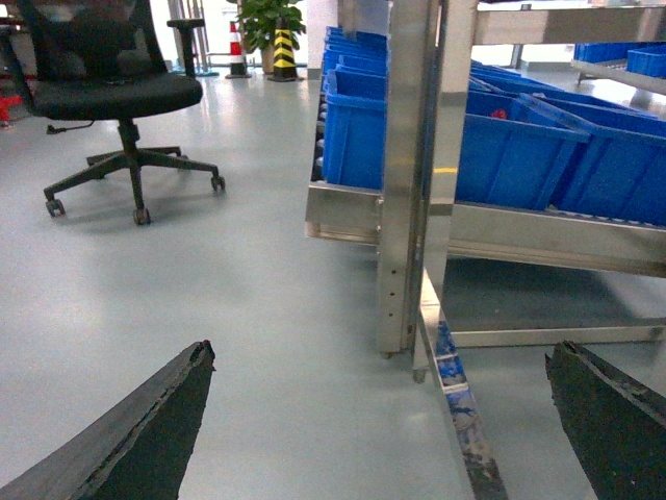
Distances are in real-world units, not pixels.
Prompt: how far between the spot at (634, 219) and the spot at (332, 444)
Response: approx. 76.0 centimeters

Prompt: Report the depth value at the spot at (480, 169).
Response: approx. 78.0 centimeters

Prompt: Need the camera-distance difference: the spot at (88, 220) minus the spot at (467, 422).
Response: approx. 98.0 centimeters

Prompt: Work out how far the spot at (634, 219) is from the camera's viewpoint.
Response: approx. 86.2 centimeters

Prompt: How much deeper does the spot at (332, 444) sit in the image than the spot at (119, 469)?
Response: approx. 64.8 centimeters

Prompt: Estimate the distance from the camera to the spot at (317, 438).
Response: approx. 72.6 centimeters

